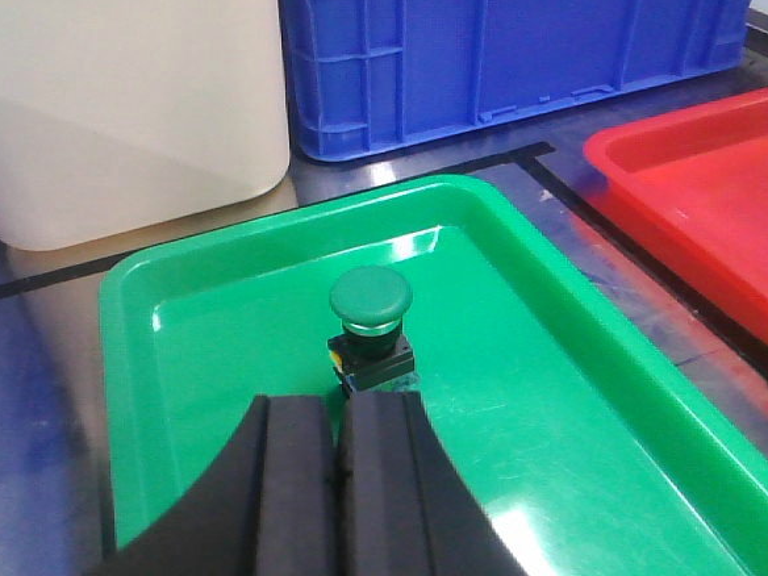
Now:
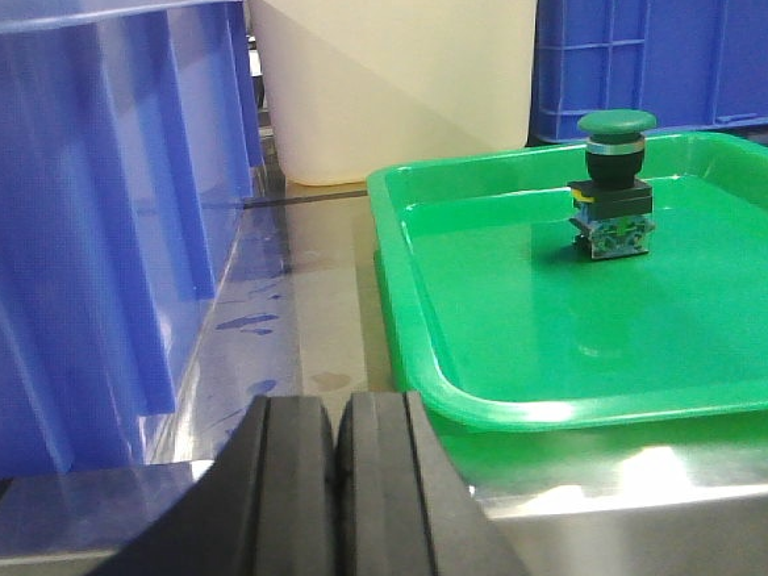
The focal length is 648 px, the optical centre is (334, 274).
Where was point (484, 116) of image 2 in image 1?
[236, 155]
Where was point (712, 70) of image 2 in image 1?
[472, 70]
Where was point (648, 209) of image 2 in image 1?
[411, 368]
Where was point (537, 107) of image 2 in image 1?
[296, 117]
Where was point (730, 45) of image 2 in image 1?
[490, 43]
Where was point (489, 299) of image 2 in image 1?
hidden
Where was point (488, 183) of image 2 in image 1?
[248, 263]
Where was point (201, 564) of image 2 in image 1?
on the gripper
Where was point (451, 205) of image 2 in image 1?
[210, 299]
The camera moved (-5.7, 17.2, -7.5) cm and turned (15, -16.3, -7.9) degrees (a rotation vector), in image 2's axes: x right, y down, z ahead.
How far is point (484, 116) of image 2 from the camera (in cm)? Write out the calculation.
Match in image 1: (236, 155)
Lens distortion: small
Corrected for the turn = (236, 155) rotated by (-15, 16.3, 7.9) degrees = (428, 327)
Parallax in y = 327 - 116 = 211 px
Pixels from centre = 327 - 274 = 53 px
Depth = (focal length * move down - pixels from centre * move ahead) / parallax = (648 * 17.2 - 53 * (-7.5)) / 211 = (11145.6 - (-397.5)) / 211 = 11543.1 / 211 = 54.7 cm
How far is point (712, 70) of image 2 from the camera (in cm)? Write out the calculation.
Match in image 1: (472, 70)
Lens distortion: small
Corrected for the turn = (472, 70) rotated by (-15, 16.3, 7.9) degrees = (690, 269)
Parallax in y = 269 - 70 = 199 px
Pixels from centre = 269 - 274 = -5 px
Depth = (focal length * move down - pixels from centre * move ahead) / parallax = (648 * 17.2 - (-5) * (-7.5)) / 199 = (11145.6 - 37.5) / 199 = 11108.1 / 199 = 55.8 cm
